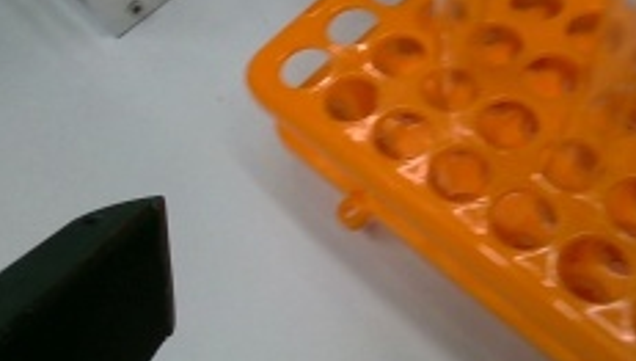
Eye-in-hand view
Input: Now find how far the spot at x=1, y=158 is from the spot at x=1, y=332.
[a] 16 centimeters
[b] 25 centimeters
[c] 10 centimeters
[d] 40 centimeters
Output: b
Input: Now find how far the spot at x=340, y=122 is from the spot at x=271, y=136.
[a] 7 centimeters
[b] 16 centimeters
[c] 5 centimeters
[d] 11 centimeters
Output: a
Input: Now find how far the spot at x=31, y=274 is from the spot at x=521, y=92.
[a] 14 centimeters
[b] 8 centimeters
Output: a
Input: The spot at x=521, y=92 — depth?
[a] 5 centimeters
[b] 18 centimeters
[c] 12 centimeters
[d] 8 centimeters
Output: b
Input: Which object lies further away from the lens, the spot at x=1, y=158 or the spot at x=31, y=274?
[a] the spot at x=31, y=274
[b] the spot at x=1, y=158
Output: b
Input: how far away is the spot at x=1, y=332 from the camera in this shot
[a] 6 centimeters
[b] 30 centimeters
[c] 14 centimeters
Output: a
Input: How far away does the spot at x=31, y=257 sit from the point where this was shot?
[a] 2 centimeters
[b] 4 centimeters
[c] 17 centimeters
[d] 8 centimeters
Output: d
